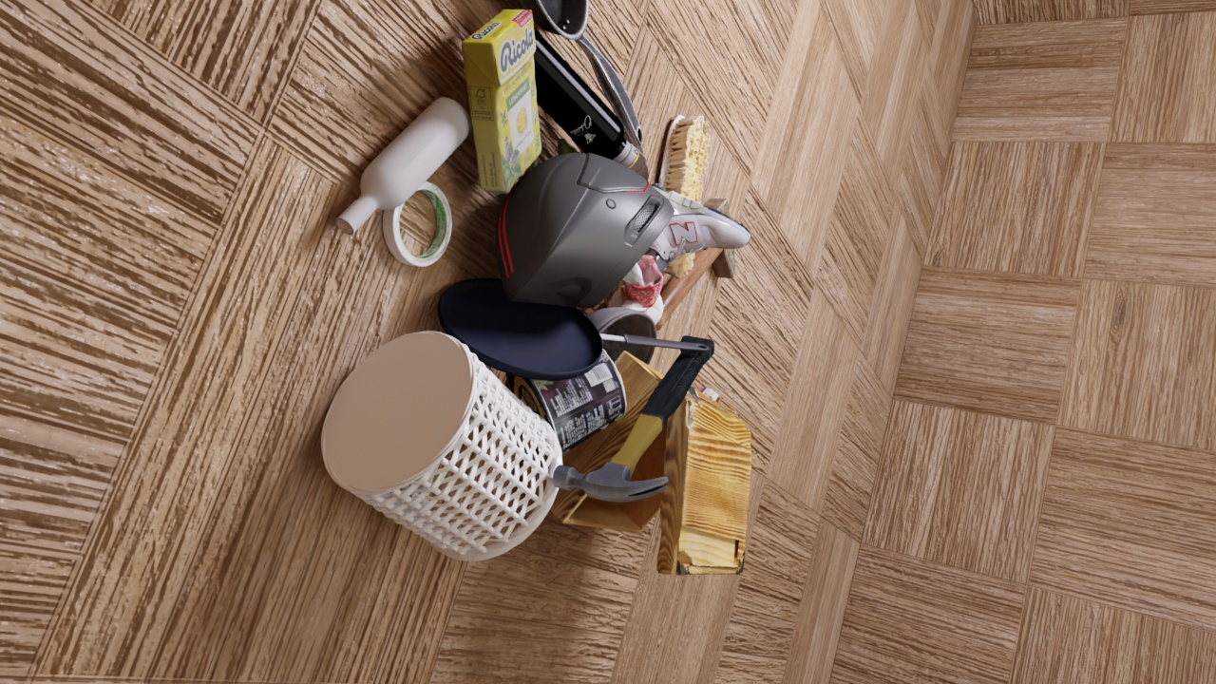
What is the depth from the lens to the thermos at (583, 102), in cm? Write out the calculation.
Opposite edges: (535, 64), (646, 175)
Actual size across the line of sight ≈ 19.9 cm
Size in pixels = √((646 - 535)² + (175 - 64)²) = 157 px
Focal length ≈ 870 px
Depth = focal length · actual size / size in pixels = 870 · 19.9 / 157 = 110.3 cm
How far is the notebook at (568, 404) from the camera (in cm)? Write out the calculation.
Opposite edges: (534, 409), (611, 362)
Actual size across the line of sight ≈ 13.2 cm
Size in pixels = √((611 - 534)² + (409 - 362)²) = 90 px
Depth = focal length · actual size / size in pixels = 870 · 13.2 / 90 = 127.6 cm
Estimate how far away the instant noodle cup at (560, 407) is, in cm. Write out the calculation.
Opposite edges: (533, 410), (613, 360)
Actual size across the line of sight ≈ 11.8 cm
Size in pixels = √((613 - 533)² + (410 - 360)²) = 94 px
Depth = focal length · actual size / size in pixels = 870 · 11.8 / 94 = 109.2 cm
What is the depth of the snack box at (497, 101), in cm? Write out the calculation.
Opposite edges: (494, 16), (512, 187)
Actual size across the line of sight ≈ 19.6 cm
Size in pixels = √((512 - 494)² + (187 - 16)²) = 172 px
Depth = focal length · actual size / size in pixels = 870 · 19.6 / 172 = 99.1 cm
